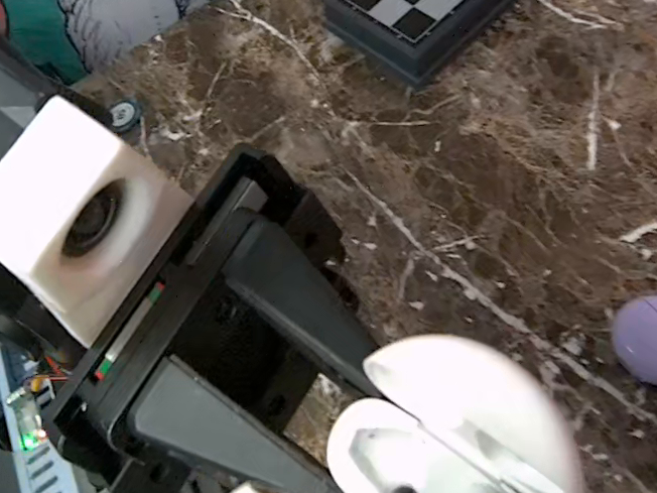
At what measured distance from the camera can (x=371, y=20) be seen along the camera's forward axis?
56.9 centimetres

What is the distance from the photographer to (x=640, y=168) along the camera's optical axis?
507 mm

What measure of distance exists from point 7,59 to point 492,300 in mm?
394

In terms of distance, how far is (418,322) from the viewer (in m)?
0.48

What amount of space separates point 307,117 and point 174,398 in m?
0.42

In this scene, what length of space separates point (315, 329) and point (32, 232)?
0.08 m

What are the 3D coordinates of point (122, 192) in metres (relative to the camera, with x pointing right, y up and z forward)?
(-0.045, 0.011, 0.143)

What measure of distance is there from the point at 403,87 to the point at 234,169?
1.275ft

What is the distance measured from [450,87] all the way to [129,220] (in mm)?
459

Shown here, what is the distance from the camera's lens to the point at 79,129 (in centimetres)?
12.9

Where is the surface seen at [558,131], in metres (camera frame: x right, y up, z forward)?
(0.170, 0.084, 0.533)

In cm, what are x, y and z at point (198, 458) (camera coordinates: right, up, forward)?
(-3.5, -4.9, 17.9)

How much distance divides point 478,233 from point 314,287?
33.9 centimetres

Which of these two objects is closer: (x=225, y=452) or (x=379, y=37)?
(x=225, y=452)

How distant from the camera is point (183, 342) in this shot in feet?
0.63

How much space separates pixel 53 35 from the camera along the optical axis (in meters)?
0.66

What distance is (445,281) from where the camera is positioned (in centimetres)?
49.3

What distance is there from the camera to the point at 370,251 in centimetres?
51.4

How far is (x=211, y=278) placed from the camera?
19.2 centimetres
